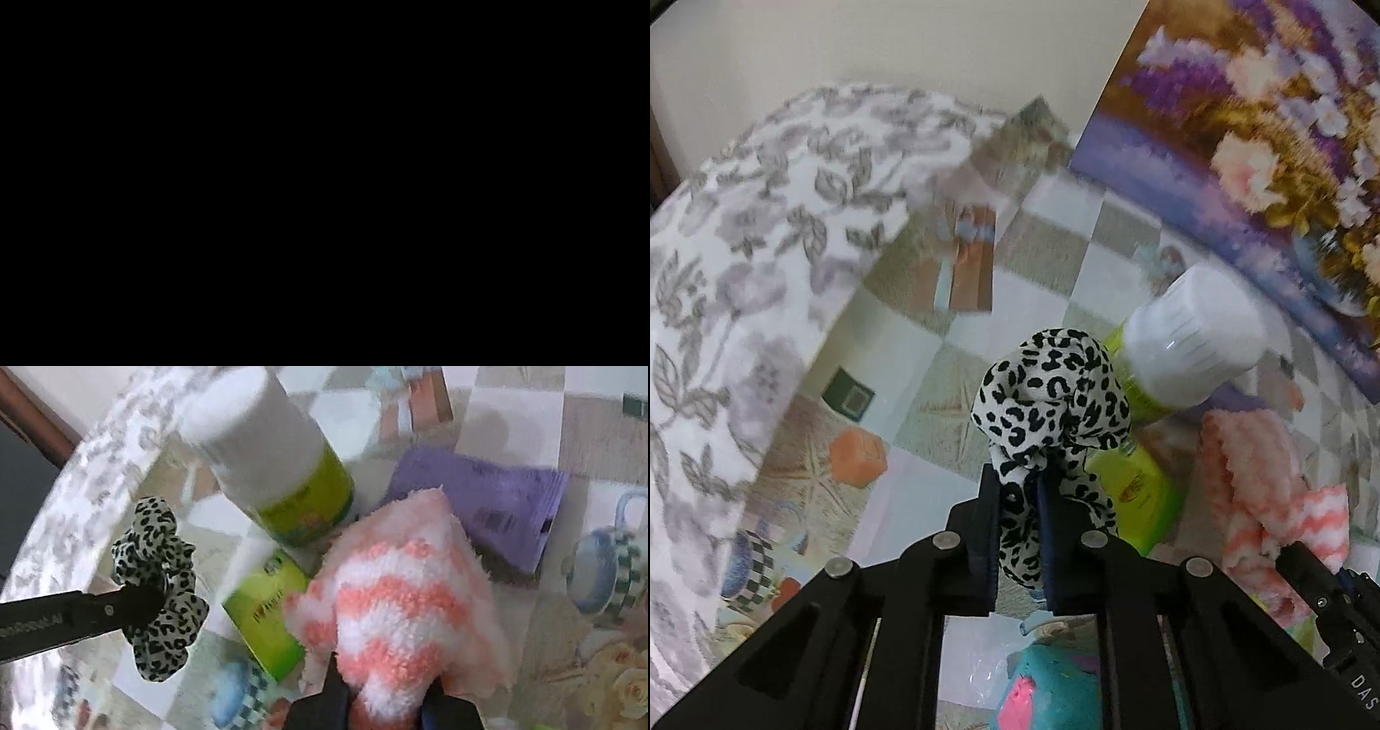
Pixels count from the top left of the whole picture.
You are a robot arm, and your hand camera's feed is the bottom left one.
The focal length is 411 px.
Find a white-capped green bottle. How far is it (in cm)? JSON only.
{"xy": [270, 461], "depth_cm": 17.3}
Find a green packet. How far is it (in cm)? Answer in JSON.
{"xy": [267, 615], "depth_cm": 20.1}
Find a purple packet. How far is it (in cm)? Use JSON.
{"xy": [490, 500], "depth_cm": 19.0}
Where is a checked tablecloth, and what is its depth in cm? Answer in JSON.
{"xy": [604, 434], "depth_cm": 20.7}
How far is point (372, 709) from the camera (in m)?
0.092
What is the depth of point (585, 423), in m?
0.215
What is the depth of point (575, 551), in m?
0.186
